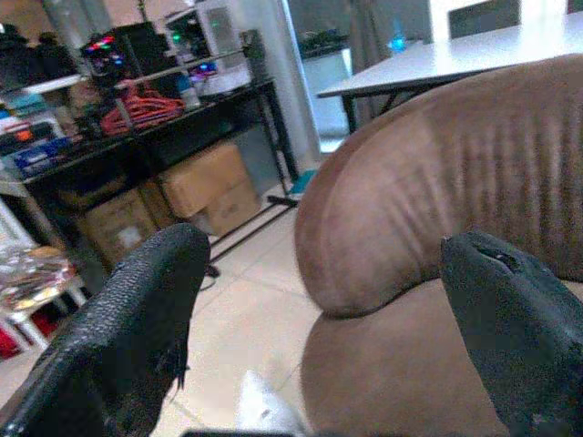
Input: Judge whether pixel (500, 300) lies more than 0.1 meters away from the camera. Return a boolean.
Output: False
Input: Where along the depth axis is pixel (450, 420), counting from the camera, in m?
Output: 0.479 meters.
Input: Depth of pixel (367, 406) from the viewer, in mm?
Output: 542 millimeters.
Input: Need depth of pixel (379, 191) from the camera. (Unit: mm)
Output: 702 millimeters.
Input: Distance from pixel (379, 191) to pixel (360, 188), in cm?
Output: 3.8 centimeters.
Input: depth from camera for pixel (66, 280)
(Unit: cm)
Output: 149.7 centimeters.
